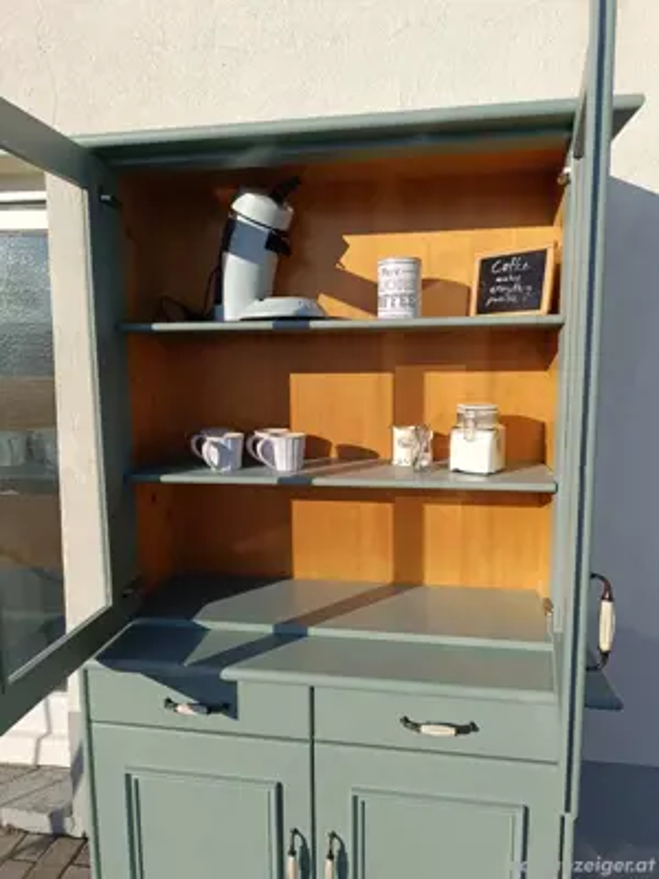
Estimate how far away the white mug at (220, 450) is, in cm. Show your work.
Endpoints: (190, 447), (244, 447)
Physical size ≈ 13.8 cm
Apparent size = 244 - 190 = 54 px
Focal length ≈ 610 px
Depth = focal length * physical size / apparent size = 610 * 13.8 / 54 = 155.9 cm
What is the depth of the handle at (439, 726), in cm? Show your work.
Endpoints: (400, 723), (479, 730)
Physical size ≈ 16.4 cm
Apparent size = sqrt((479 - 400)^2 + (730 - 723)^2) = 79 px
Depth = focal length * physical size / apparent size = 610 * 16.4 / 79 = 126.6 cm
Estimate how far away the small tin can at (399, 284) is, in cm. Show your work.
Endpoints: (399, 257), (399, 319)
Physical size ≈ 15.2 cm
Apparent size = 319 - 257 = 62 px
Depth = focal length * physical size / apparent size = 610 * 15.2 / 62 = 149.5 cm
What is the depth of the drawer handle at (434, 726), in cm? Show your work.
Endpoints: (400, 723), (479, 730)
Physical size ≈ 16.3 cm
Apparent size = sqrt((479 - 400)^2 + (730 - 723)^2) = 79 px
Depth = focal length * physical size / apparent size = 610 * 16.3 / 79 = 125.9 cm
